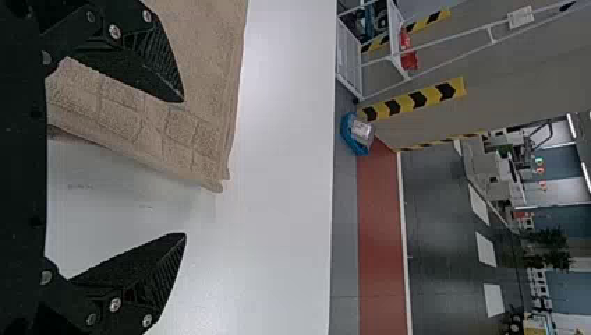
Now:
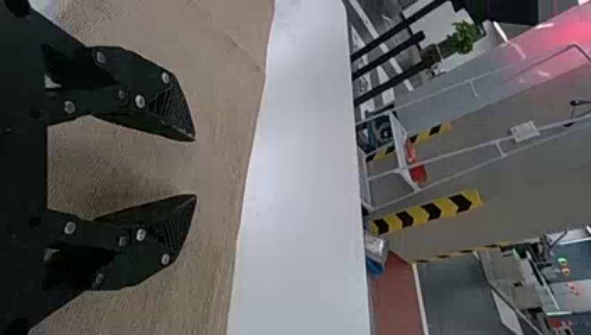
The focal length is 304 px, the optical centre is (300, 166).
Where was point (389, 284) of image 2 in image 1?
[373, 166]
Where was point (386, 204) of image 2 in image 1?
[377, 93]
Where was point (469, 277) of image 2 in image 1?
[449, 170]
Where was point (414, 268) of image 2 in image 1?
[398, 156]
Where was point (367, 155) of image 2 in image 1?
[362, 45]
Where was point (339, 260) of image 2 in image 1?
[314, 69]
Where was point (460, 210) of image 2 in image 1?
[444, 97]
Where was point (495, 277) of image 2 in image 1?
[474, 172]
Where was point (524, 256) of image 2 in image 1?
[505, 156]
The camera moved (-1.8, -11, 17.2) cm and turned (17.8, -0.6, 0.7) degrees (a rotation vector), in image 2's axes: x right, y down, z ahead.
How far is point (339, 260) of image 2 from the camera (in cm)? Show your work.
Match in image 1: (314, 69)
Lens distortion: small
Without the rotation = (314, 69) rotated by (-17.8, 0.6, -0.7) degrees = (316, 166)
Parallax in y = 166 - 260 = -94 px
Pixels from centre = 166 - 166 = 0 px
Depth = (focal length × move down - pixels from centre × move ahead) / parallax = (304 × (-11) - 0 × 17.2) / (-94) = (-3344 - 0) / (-94) = -3344 / (-94) = 35.6 cm
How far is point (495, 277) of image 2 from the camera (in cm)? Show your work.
Match in image 1: (474, 172)
Lens distortion: small
Without the rotation = (474, 172) rotated by (-17.8, 0.6, -0.7) degrees = (489, 268)
Parallax in y = 268 - 277 = -9 px, too small to triangulate
Depth by eye ≈ 555.1 cm
